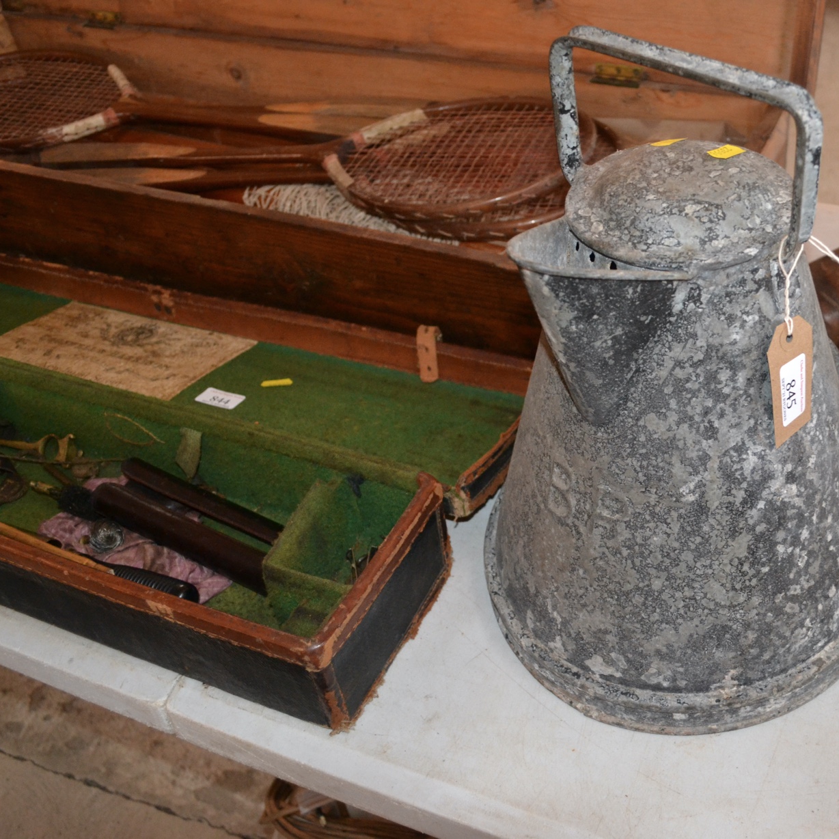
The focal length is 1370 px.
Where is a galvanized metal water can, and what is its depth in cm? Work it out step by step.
Pixel: (681, 439)
Edge pixels: (661, 47), (691, 731)
Size in the image = √((691 - 661)² + (731 - 47)²) = 685 px
Real size ≈ 48.8 cm
Depth = focal length × real size / size in the image = 1370 × 48.8 / 685 = 97.6 cm
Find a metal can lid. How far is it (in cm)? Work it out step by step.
Pixel: (682, 205)
Edge pixels: (566, 210), (793, 203)
Size in the image = √((793 - 566)² + (210 - 203)²) = 227 px
Real size ≈ 15.0 cm
Depth = focal length × real size / size in the image = 1370 × 15.0 / 227 = 90.5 cm
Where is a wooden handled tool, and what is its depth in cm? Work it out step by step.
Pixel: (182, 535)
Edge pixels: (92, 490), (264, 577)
Size in the image = √((264 - 92)² + (577 - 490)²) = 193 px
Real size ≈ 17.6 cm
Depth = focal length × real size / size in the image = 1370 × 17.6 / 193 = 124.9 cm
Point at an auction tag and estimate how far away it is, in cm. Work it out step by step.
Pixel: (790, 379)
Edge pixels: (779, 447), (793, 318)
Size in the image = √((793 - 779)² + (447 - 318)²) = 130 px
Real size ≈ 8.8 cm
Depth = focal length × real size / size in the image = 1370 × 8.8 / 130 = 92.7 cm
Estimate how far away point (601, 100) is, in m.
1.695
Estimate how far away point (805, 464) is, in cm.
98.4
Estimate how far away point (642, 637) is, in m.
1.023
